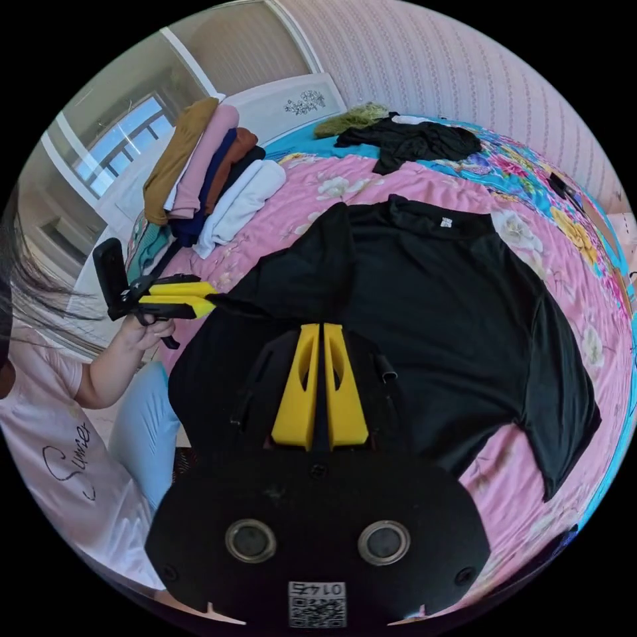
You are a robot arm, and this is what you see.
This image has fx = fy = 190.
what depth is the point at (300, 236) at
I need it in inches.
Somewhere near 13.3 inches.

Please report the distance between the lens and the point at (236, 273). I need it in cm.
Its depth is about 37.1 centimeters.

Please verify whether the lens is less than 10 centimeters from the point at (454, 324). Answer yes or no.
No.

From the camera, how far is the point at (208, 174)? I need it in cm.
Roughly 32.1 centimeters from the viewpoint.

